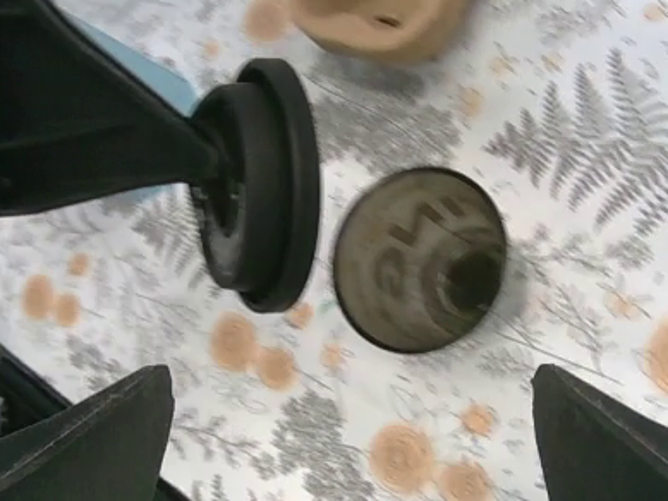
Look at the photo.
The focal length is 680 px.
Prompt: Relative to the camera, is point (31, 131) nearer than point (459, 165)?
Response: yes

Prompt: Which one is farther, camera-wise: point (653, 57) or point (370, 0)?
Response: Point (370, 0).

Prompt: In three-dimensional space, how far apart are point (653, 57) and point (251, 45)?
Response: Estimated: 0.278 m.

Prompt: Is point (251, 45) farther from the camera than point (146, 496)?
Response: yes

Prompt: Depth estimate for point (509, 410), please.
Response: That's 0.371 m.

